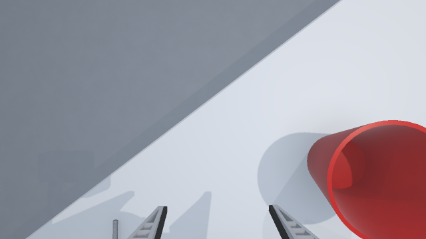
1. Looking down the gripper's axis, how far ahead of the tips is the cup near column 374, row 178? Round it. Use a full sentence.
For the fingertips to be even with the cup near column 374, row 178, the arm must advance 7 centimeters.
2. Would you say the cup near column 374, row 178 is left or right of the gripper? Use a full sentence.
In this image, the cup near column 374, row 178 sits on the gripper's right.
